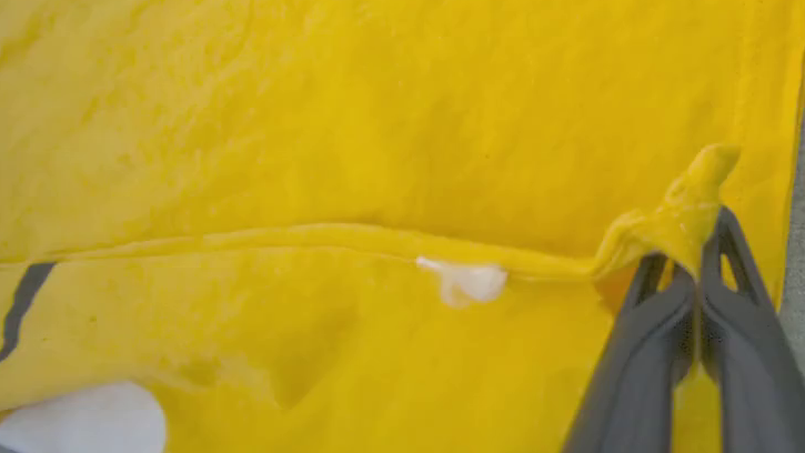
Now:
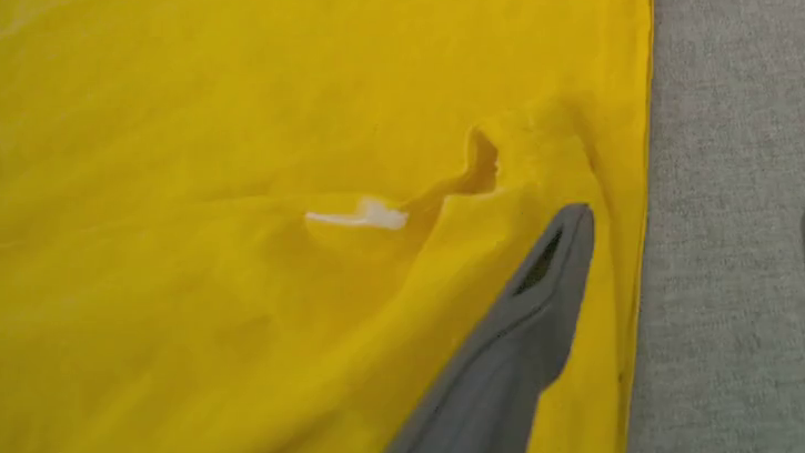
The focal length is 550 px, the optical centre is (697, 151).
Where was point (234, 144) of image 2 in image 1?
[347, 156]
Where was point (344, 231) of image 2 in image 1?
[458, 285]
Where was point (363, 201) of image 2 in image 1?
[477, 252]
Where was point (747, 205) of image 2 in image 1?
out of view
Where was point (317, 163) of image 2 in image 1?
[429, 188]
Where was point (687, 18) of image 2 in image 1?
out of view
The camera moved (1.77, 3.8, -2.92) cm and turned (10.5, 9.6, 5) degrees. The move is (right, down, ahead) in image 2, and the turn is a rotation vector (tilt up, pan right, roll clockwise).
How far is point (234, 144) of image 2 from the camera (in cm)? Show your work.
Same point in image 1: (347, 156)
Lens distortion: too large to triangulate
Depth ≈ 15.6 cm
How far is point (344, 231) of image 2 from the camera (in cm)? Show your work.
Same point in image 1: (458, 285)
Lens distortion: small
Corrected for the turn = (458, 285) rotated by (-10.5, -9.6, -5) degrees = (335, 447)
Shift in y = 447 − 231 = 216 px
Pixels from centre = 447 − 151 = 296 px
Depth = (focal length × move down − pixels from centre × move ahead) / shift = (550 × 3.8 − 296 × (-2.92)) / 216 = (2090 − (-864.32)) / 216 = 2954.32 / 216 = 13.7 cm
